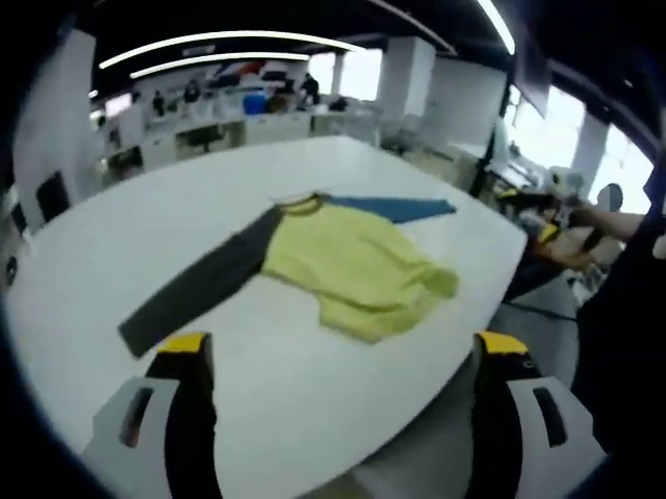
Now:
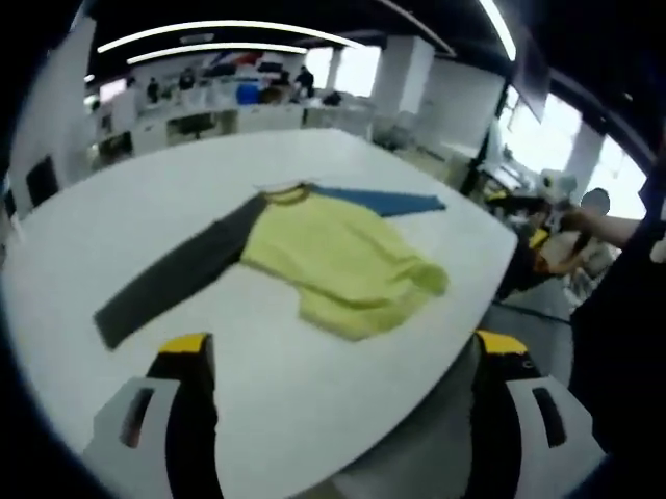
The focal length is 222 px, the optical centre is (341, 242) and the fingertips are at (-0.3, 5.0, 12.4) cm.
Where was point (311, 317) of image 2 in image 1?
[332, 323]
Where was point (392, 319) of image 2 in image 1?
[406, 322]
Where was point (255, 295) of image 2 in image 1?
[276, 304]
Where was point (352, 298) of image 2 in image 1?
[366, 303]
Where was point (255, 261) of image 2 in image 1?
[276, 272]
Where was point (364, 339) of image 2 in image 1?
[380, 341]
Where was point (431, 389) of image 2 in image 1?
[442, 388]
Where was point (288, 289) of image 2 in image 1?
[308, 297]
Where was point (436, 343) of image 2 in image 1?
[447, 344]
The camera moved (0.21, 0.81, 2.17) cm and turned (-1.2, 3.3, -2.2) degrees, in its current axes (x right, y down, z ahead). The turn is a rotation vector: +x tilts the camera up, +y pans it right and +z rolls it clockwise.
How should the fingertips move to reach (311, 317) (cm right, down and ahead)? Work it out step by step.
Match in image 1: (332, 323)
Lens distortion: small
Without the rotation = (332, 323) rotated by (1.2, -3.3, 2.2) degrees = (316, 317)
Shift in x = 316 - 311 = 5 px, too small to triangulate
Estimated depth ≈ 29.7 cm
Right of the camera ≈ -4.3 cm
Down from the camera ≈ 10.4 cm
From the fingertips = (right, down, depth) - fingertips = (-4.3, 10.4, 29.7) - (-0.3, 5.0, 12.4) = (-4.0, 5.4, 17.3) cm
Between the fingers? no
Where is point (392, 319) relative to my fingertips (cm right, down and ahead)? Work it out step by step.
Match in image 1: (406, 322)
Lens distortion: small
Without the rotation = (406, 322) rotated by (1.2, -3.3, 2.2) degrees = (389, 318)
Shift in x = 389 - 392 = -3 px, too small to triangulate
Estimated depth ≈ 31.5 cm
Right of the camera ≈ 7.7 cm
Down from the camera ≈ 11.6 cm
From the fingertips = (right, down, depth) - fingertips = (7.7, 11.6, 31.5) - (-0.3, 5.0, 12.4) = (8.0, 6.6, 19.1) cm
Between the fingers? no
